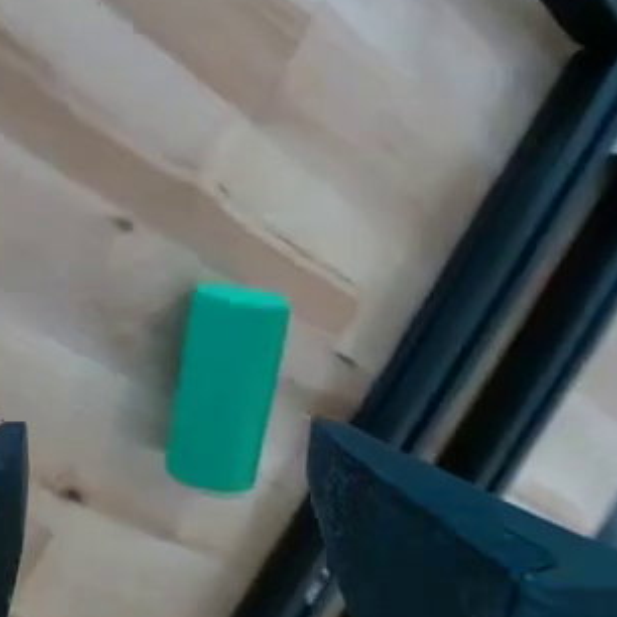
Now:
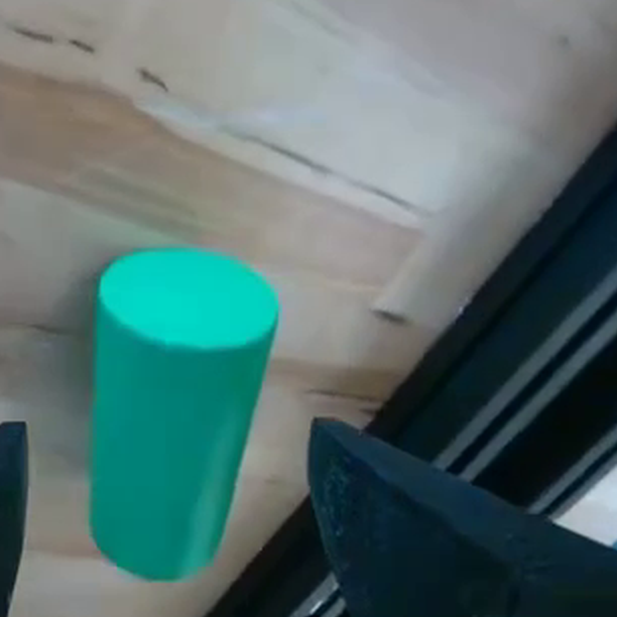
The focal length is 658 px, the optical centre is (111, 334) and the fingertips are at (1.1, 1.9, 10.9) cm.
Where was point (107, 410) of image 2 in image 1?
[189, 378]
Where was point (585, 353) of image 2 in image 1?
[457, 402]
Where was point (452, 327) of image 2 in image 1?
[382, 374]
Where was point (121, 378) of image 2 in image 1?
[203, 336]
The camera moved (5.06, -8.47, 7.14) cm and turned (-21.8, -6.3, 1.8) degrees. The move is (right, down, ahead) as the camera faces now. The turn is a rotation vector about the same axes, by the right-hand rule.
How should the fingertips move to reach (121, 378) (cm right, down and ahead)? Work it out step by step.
In image 1: (203, 336)
Lens distortion: small
Without the rotation = (203, 336) rotated by (21.8, 6.3, -1.8) degrees = (285, 65)
Shift in y = 65 - 378 = -313 px
Pixels from centre = 65 - 334 = -269 px
Depth = (focal length * move down - pixels from centre * move ahead) / shift = (658 * (-8.47) - (-269) * 7.14) / (-313) = (-5573.26 - (-1920.66)) / (-313) = -3652.6 / (-313) = 11.7 cm
Right of the camera = (x - centre x) * depth / focal length = (121 - 111) * 11.7 / 658 = 0.2 cm
Down from the camera = (y - centre y) * depth / focal length = (378 - 334) * 11.7 / 658 = 0.8 cm
From the fingertips = (right, down, depth) - fingertips = (0.2, 0.8, 11.7) - (1.1, 1.9, 10.9) = (-0.9, -1.1, 0.8) cm
If I closed now, would that point be between the fingertips? maybe
